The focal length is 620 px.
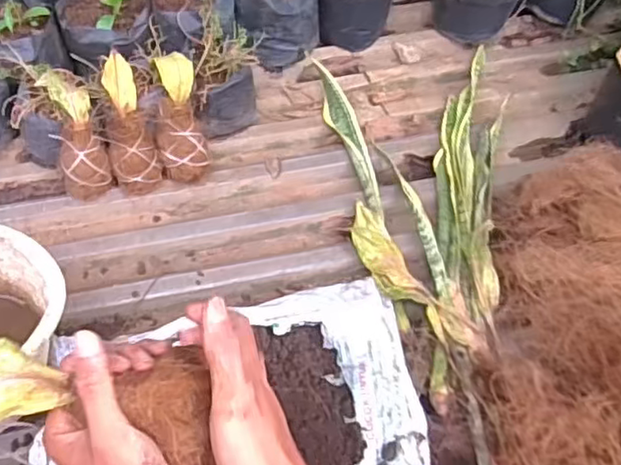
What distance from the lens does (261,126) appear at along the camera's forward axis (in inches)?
39.73

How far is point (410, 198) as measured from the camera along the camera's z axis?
0.915 m

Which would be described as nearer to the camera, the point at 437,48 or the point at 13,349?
the point at 13,349

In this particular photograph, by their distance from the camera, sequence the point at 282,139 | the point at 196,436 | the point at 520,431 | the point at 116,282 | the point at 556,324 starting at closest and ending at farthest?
the point at 196,436, the point at 520,431, the point at 556,324, the point at 116,282, the point at 282,139

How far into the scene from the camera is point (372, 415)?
0.712 m

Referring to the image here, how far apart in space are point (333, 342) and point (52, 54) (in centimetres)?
62.0

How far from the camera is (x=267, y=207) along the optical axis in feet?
3.059

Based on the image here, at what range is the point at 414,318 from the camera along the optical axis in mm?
818

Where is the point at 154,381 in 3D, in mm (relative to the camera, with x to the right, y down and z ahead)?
(-95, 88, 379)

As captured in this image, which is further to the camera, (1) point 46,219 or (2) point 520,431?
(1) point 46,219

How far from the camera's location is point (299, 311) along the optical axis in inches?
29.78

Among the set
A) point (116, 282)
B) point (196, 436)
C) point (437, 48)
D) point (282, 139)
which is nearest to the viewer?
point (196, 436)

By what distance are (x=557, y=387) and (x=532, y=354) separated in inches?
1.84

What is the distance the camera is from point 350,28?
1094mm

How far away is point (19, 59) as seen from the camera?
845 mm

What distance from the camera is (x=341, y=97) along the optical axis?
1007 mm

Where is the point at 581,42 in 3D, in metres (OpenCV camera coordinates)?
(0.461, -0.335, 1.125)

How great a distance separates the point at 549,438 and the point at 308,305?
267mm

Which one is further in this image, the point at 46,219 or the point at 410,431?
the point at 46,219

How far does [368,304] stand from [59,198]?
0.472 m

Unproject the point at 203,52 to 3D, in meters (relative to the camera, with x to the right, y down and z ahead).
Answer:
(-0.168, -0.283, 0.935)

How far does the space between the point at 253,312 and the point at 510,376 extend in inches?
10.90

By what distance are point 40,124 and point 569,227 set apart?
0.702m
